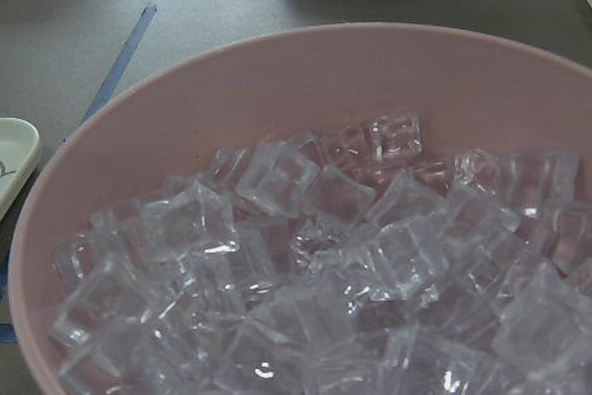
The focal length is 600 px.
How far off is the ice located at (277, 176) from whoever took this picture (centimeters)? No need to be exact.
24 centimetres

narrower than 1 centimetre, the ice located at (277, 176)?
no

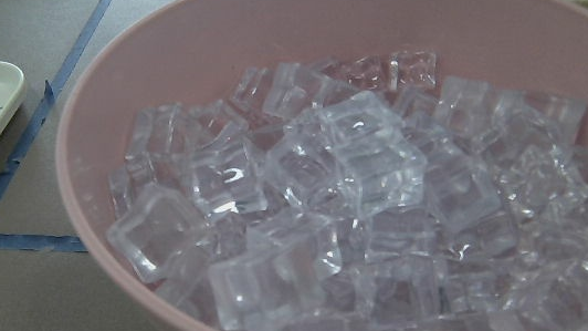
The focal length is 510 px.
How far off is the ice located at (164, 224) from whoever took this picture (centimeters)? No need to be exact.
16 centimetres

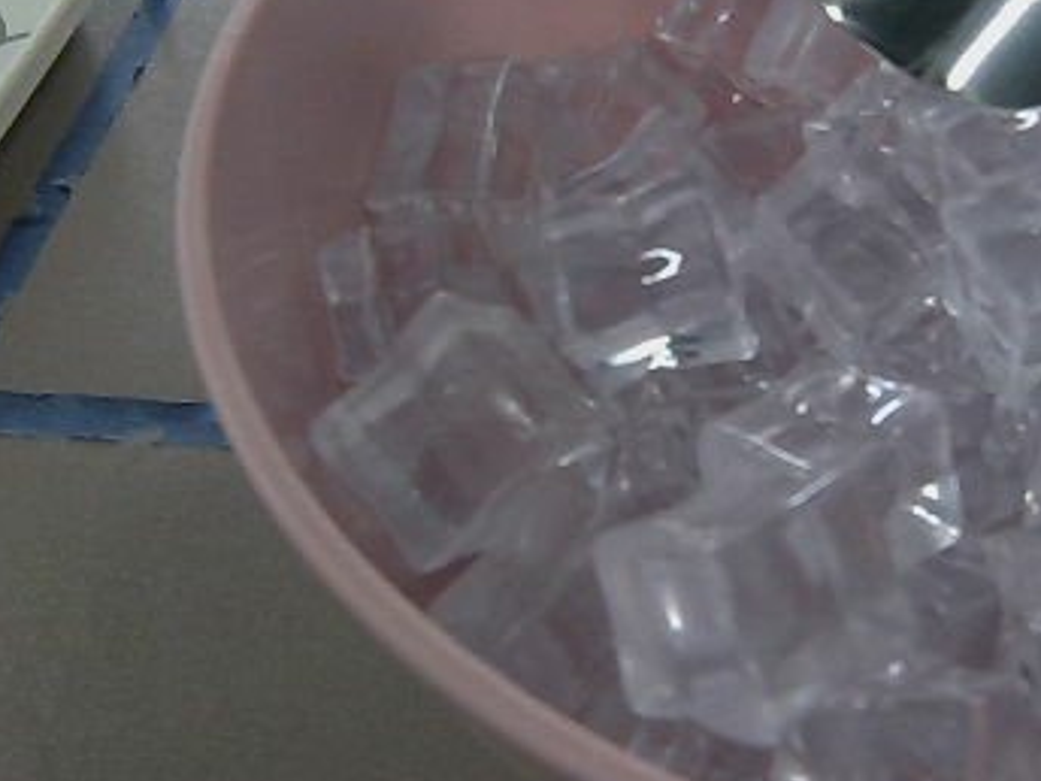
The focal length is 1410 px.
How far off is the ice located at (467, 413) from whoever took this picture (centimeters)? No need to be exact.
17 centimetres

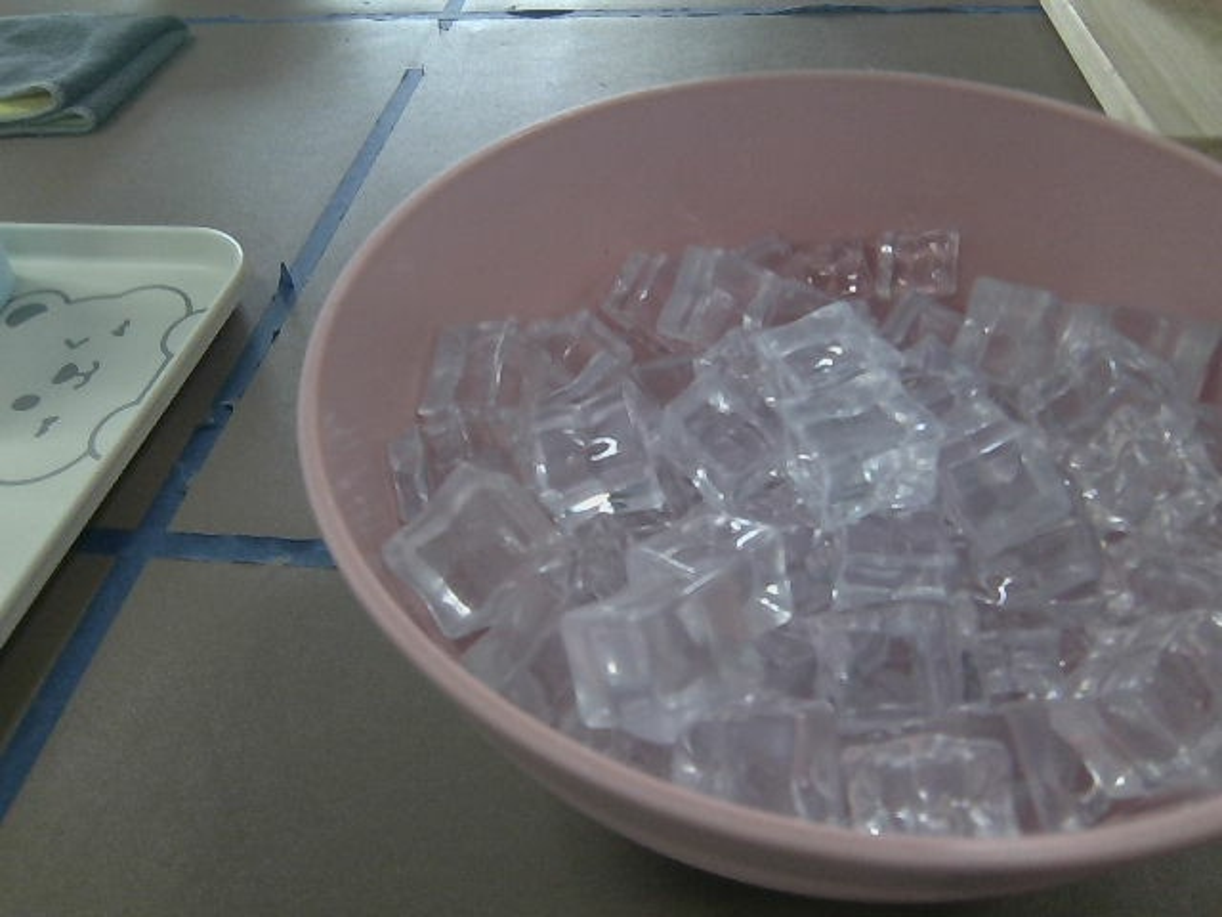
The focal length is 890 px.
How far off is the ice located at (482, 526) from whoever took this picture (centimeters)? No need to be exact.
17 centimetres

